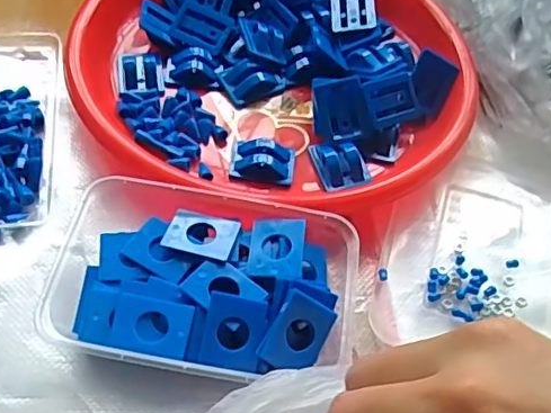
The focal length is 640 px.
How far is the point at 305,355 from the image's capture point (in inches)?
13.74

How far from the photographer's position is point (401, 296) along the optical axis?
40.3 cm

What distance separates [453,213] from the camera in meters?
0.448

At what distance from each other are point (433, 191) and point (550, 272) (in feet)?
0.306

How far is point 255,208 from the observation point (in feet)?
1.277

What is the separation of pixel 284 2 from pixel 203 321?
0.953 feet

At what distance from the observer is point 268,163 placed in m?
0.438

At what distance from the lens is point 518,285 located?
16.20 inches

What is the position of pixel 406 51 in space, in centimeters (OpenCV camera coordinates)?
(10.5, -12.5, 52.2)

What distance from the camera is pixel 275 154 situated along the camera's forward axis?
0.447m

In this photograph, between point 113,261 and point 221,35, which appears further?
point 221,35

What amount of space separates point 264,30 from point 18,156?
20.6 cm

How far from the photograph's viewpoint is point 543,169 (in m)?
0.472

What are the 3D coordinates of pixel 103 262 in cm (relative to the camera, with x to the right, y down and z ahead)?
(-10.0, 3.3, 36.9)

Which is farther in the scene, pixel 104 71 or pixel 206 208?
pixel 104 71

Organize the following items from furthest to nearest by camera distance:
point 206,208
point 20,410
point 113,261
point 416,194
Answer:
point 416,194
point 206,208
point 113,261
point 20,410

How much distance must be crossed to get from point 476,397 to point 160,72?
0.381m

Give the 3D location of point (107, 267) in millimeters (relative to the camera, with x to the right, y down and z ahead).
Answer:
(-97, 35, 366)

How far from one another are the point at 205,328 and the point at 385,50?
0.946ft

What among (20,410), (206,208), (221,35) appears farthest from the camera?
(221,35)

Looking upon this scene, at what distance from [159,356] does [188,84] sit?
23.5cm

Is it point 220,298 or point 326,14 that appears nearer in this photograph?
point 220,298

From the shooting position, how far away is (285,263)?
1.217 ft
